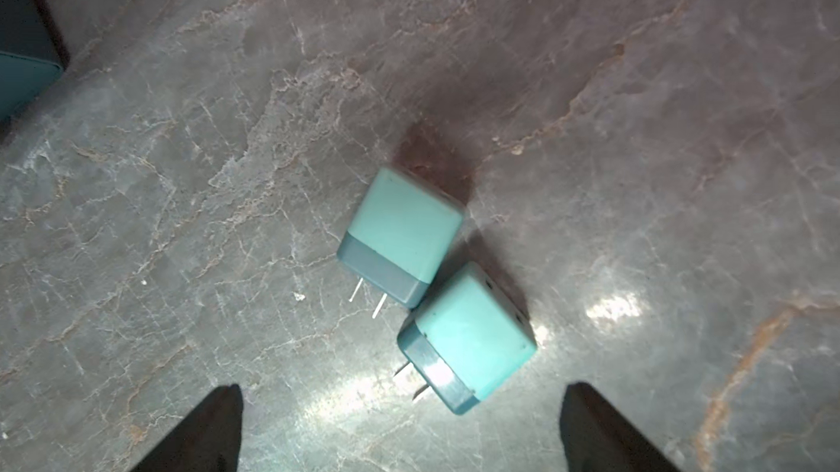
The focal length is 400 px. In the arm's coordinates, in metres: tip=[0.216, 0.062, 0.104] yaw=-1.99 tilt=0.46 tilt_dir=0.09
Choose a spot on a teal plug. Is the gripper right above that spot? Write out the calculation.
Teal plug: pixel (467, 342)
Spot straight below the gripper: (439, 303)
Error right in the image ≈ 0.012 m
Error up in the image ≈ -0.013 m
Image right, in the arm's axes = (cos(yaw), sin(yaw)) = (cos(-1.99), sin(-1.99)) = (-0.407, -0.913)
Image up, in the arm's axes = (-sin(yaw), cos(yaw)) = (0.913, -0.407)
Move = error right × image right + error up × image up = 0.012 × (-0.407, -0.913) + (-0.013) × (0.913, -0.407) = (-0.017, -0.006) m
Target = tip + move = (0.216, 0.062) + (-0.017, -0.006) = (0.199, 0.056) m
Distance to move = √((-0.017)² + (-0.006)²) = 0.018 m
Lined up (within 0.02 m)? 0.018 < 0.02, so yes
